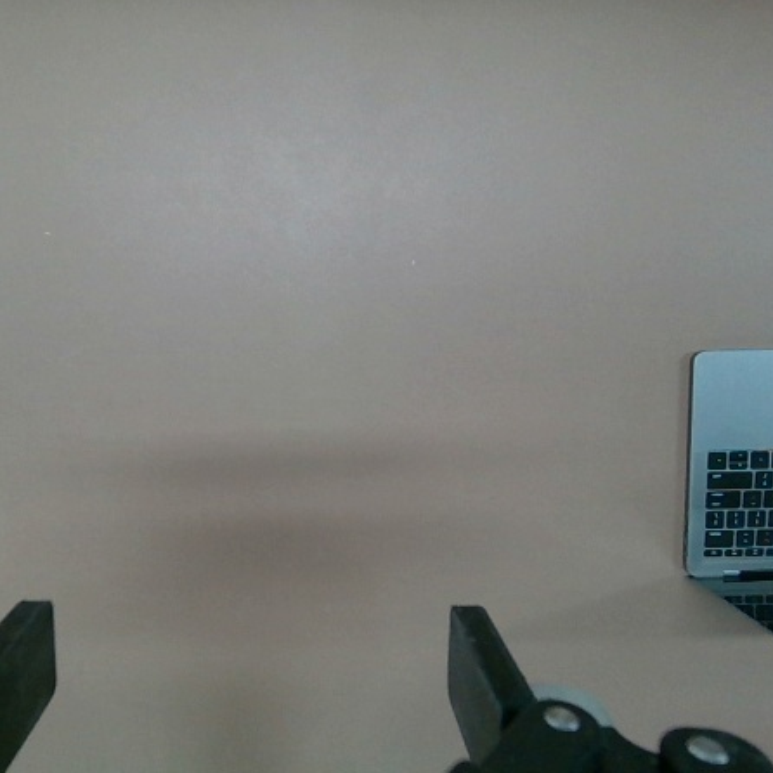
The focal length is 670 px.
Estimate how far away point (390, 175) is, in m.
0.592
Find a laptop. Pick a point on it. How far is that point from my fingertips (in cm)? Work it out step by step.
Where the fingertips would meet: pixel (254, 618), depth ≈ 16.4 cm
Laptop: pixel (766, 413), depth ≈ 60.3 cm
Forward = object depth - fingertip depth = 60.3 - 16.4 = 43.9 cm
Right of the fingertips ≈ 43.6 cm
Down from the fingertips ≈ -1.8 cm
Total distance = √(forward² + right² + down²) = √(43.9² + 43.6² + (-1.8)²) = 61.9 cm
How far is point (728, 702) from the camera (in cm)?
63.3
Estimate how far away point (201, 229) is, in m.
0.600
